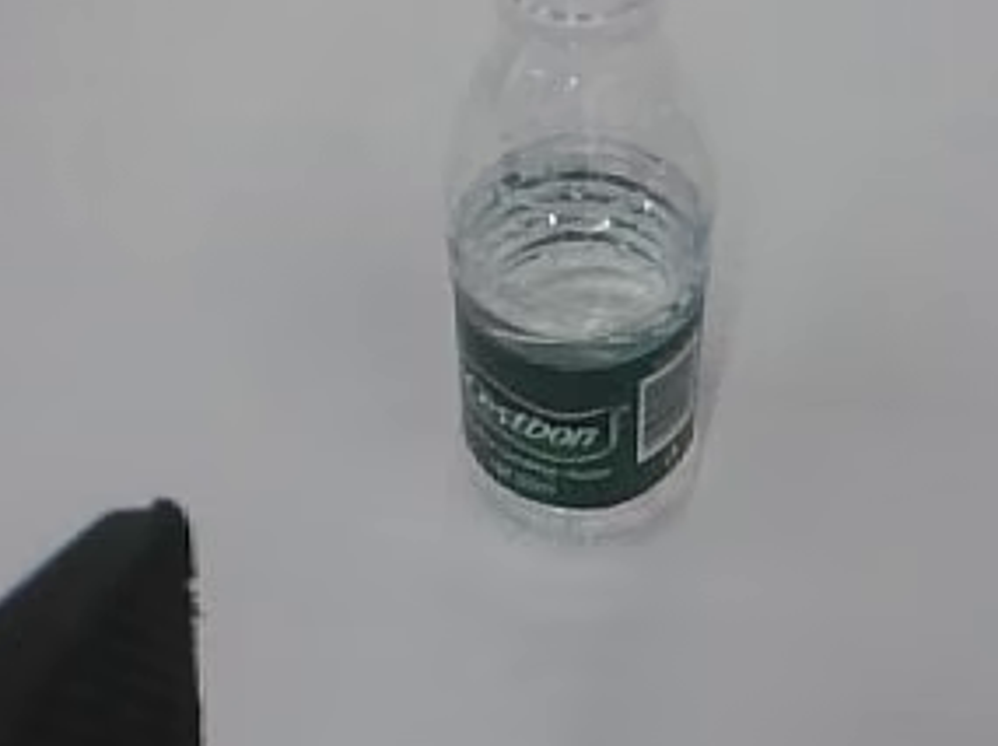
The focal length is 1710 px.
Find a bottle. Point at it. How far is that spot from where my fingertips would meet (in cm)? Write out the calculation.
Where the fingertips would meet: pixel (628, 563), depth ≈ 12.1 cm
Bottle: pixel (579, 187), depth ≈ 34.8 cm
Ahead = object depth - fingertip depth = 34.8 - 12.1 = 22.7 cm
Right of the fingertips ≈ -1.2 cm
Down from the fingertips ≈ -2.9 cm
Straight-line distance = sqrt(ahead^2 + right^2 + down^2) = sqrt(22.7^2 + (-1.2)^2 + (-2.9)^2) = 22.9 cm
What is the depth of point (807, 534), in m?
0.430
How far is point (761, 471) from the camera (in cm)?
44.3
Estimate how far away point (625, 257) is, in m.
0.355
